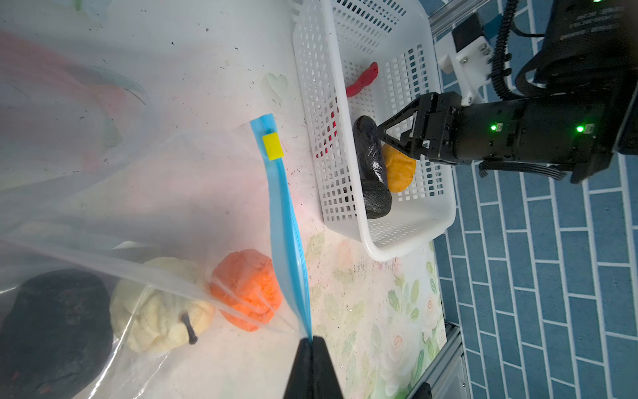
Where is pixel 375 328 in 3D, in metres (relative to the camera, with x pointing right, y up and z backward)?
(0.117, -0.188, -0.404)

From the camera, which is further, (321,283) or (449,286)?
(449,286)

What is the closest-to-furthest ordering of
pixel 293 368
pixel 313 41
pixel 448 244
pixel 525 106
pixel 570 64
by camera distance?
1. pixel 293 368
2. pixel 570 64
3. pixel 525 106
4. pixel 313 41
5. pixel 448 244

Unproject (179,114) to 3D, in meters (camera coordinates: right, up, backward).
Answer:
(-0.136, 0.100, -0.232)

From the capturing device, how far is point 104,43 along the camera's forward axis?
200 mm

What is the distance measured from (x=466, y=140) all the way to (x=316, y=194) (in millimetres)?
191

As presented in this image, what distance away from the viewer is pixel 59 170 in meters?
0.177

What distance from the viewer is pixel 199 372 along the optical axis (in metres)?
0.228

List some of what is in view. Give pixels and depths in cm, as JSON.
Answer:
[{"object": "basket", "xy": [407, 238], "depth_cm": 29.7}]

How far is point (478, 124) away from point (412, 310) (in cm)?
38.7

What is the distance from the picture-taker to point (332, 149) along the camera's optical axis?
0.899 ft

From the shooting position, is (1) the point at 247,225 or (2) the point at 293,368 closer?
(2) the point at 293,368

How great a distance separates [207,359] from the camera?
0.765ft

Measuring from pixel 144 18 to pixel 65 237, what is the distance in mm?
203

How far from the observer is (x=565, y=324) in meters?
0.462

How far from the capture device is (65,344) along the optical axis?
6.77 inches

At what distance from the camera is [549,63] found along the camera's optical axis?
0.176 meters

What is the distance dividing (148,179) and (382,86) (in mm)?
404
